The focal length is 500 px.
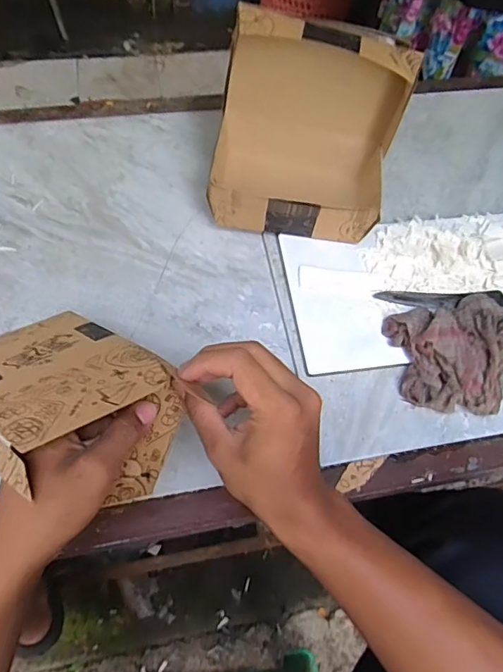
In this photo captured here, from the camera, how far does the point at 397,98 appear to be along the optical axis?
53.6 cm

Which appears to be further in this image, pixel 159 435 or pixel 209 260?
pixel 209 260

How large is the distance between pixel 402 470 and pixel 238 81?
419 mm

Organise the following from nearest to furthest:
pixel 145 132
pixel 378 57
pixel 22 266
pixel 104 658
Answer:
1. pixel 378 57
2. pixel 22 266
3. pixel 145 132
4. pixel 104 658

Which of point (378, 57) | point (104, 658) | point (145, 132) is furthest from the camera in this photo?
point (104, 658)

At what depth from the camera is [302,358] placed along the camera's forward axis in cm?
53.3

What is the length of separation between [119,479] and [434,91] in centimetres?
68.7

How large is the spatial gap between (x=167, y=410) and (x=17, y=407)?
0.348 feet

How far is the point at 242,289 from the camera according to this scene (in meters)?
0.571

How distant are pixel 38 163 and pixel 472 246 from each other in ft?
1.752

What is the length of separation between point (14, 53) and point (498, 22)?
1425mm

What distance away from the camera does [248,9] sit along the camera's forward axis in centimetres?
48.2

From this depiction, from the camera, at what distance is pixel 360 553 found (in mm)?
337

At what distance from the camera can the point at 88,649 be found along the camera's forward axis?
2.932 feet

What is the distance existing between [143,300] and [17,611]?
1.098 feet

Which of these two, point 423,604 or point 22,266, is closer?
point 423,604

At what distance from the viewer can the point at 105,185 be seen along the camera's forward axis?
2.052 feet

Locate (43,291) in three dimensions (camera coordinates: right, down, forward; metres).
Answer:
(-0.228, -0.048, 0.556)

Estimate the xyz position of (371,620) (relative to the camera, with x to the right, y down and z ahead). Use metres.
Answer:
(0.082, 0.195, 0.337)

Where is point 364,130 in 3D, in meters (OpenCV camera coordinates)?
(0.127, -0.231, 0.579)

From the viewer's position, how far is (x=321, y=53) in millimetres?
489

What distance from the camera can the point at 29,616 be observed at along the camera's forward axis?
27.93 inches

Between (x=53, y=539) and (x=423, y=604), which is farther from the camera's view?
(x=423, y=604)
